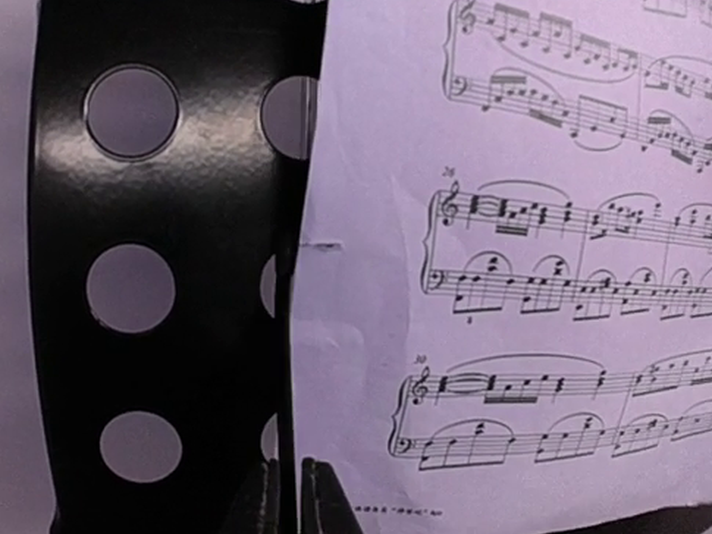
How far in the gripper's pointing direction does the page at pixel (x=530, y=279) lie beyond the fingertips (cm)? About 4.7 cm.
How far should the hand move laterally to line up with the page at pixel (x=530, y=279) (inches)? 2.6 in to the right to line up with the page at pixel (x=530, y=279).
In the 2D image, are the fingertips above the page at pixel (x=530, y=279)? No.
